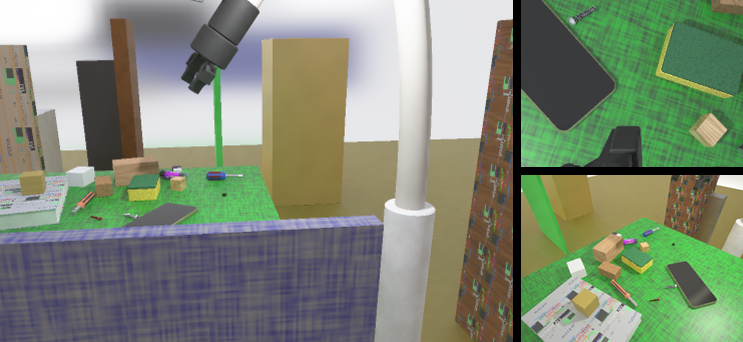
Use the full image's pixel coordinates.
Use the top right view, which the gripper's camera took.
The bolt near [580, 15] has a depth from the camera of 15.3 inches.
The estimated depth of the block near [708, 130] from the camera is 14.7 inches.
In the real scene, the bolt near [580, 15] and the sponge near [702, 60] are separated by 5.4 inches, point to point.
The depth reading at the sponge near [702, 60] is 14.8 inches.
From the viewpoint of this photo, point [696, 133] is 14.9 inches away.
